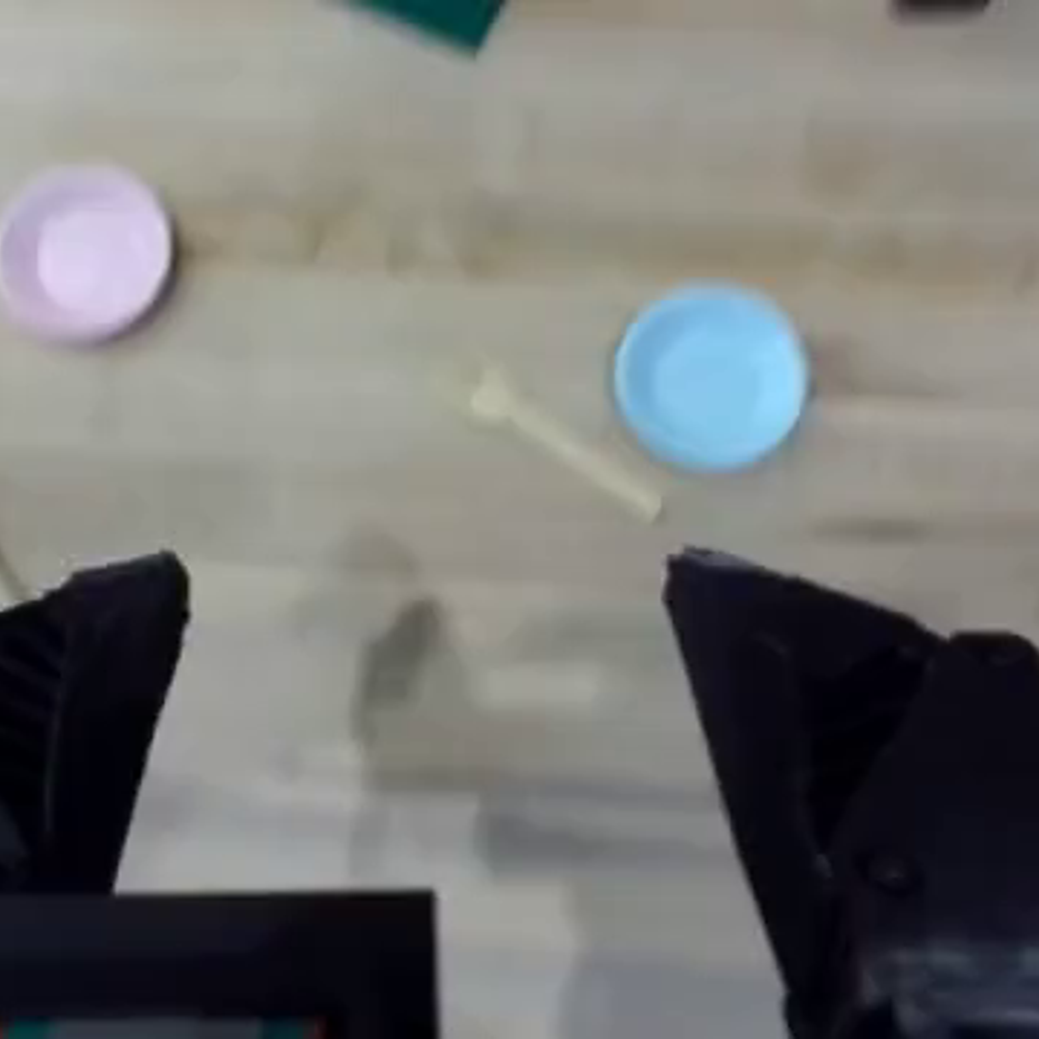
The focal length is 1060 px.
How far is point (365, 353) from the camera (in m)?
0.47
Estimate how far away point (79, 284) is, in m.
0.47
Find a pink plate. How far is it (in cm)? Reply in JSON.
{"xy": [82, 249], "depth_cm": 47.2}
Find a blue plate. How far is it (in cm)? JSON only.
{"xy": [711, 373], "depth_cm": 45.2}
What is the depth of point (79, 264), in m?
0.47
